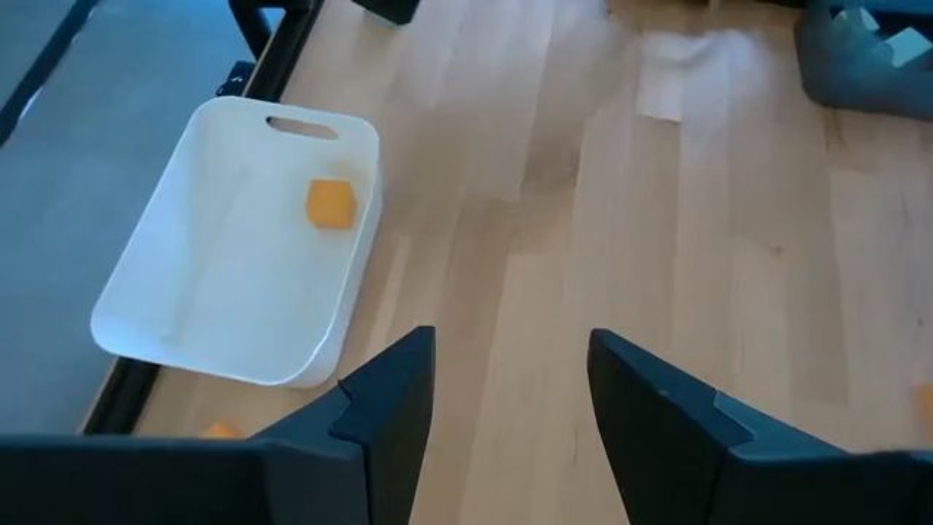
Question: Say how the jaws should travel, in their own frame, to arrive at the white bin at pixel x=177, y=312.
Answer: 24.0 cm to the left / 10.2 cm down / 23.4 cm forward.

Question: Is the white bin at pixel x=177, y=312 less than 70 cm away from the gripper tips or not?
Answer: Yep.

